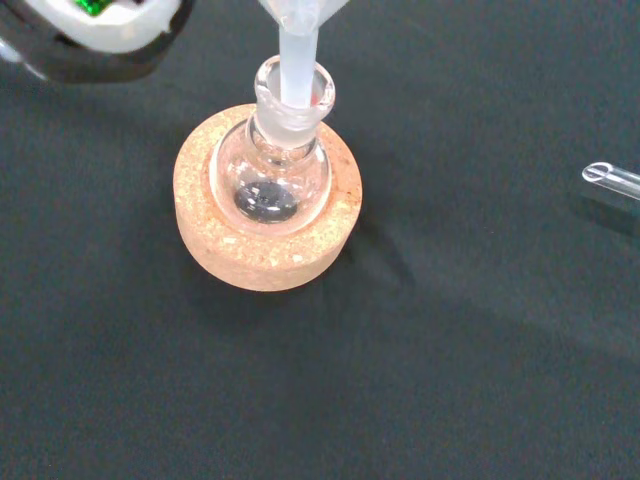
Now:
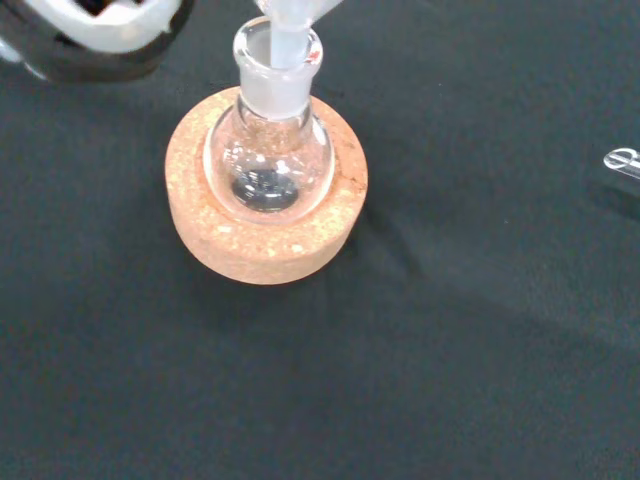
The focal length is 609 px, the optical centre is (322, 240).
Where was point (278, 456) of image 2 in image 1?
[280, 452]
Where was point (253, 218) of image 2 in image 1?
[256, 229]
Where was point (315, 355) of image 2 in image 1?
[314, 357]
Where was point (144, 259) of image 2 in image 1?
[152, 268]
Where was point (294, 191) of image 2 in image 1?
[294, 204]
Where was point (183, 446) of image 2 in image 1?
[191, 443]
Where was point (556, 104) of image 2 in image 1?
[538, 120]
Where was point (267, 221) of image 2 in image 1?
[269, 232]
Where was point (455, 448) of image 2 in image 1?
[445, 443]
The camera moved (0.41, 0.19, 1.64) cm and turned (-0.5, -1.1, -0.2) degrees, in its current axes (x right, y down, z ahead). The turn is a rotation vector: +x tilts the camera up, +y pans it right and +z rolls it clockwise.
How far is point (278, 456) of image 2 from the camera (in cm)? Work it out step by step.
In image 1: (280, 452)
Lens distortion: small
Corrected for the turn = (280, 452) rotated by (0.5, 1.1, 0.2) degrees = (291, 446)
Parallax in x = 291 - 278 = 13 px
Pixels from centre = 291 - 322 = -31 px
Depth = (focal length * move right - pixels from centre * move ahead) / parallax = (609 * 0.41 - (-31) * 1.64) / 13 = (249.69 - (-50.84)) / 13 = 300.53 / 13 = 23.1 cm
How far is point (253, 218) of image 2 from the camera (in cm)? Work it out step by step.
In image 1: (256, 229)
Lens distortion: small
Corrected for the turn = (256, 229) rotated by (0.5, 1.1, 0.2) degrees = (268, 223)
Parallax in x = 268 - 253 = 15 px
Pixels from centre = 268 - 322 = -54 px
Depth = (focal length * move right - pixels from centre * move ahead) / parallax = (609 * 0.41 - (-54) * 1.64) / 15 = (249.69 - (-88.56)) / 15 = 338.25 / 15 = 22.6 cm
